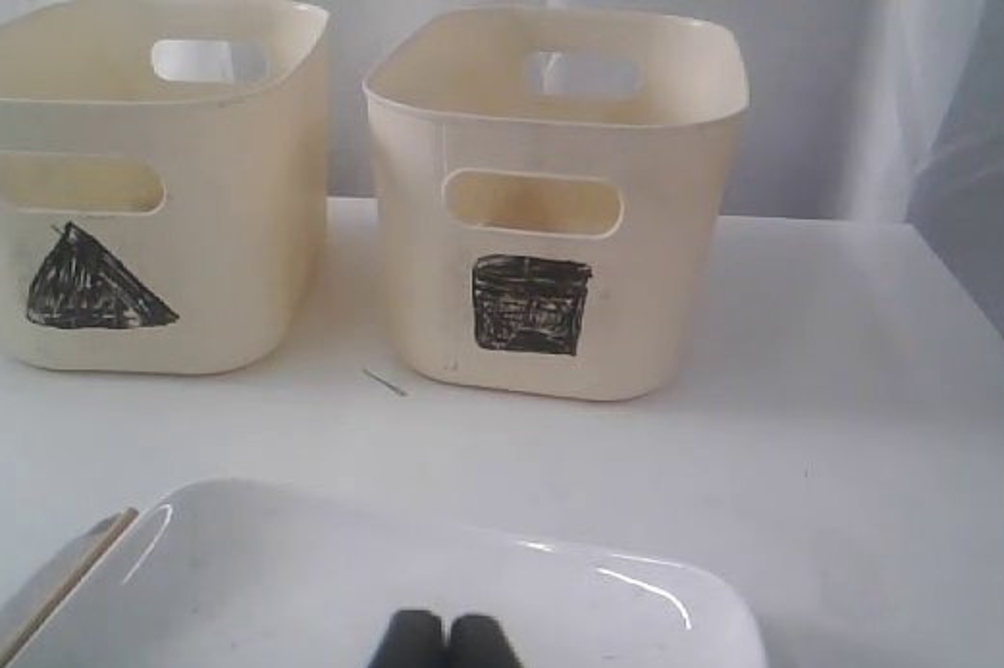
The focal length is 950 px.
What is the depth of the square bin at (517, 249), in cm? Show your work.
True span: about 16.9 cm
Edges: (378, 197), (717, 209)
Apparent span = sqrt((717 - 378)^2 + (209 - 197)^2) = 339 px
Distance = focal length * true span / apparent span = 950 * 16.9 / 339 = 47.4 cm
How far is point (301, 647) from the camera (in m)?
0.374
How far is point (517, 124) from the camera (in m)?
0.429
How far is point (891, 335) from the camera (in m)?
0.595
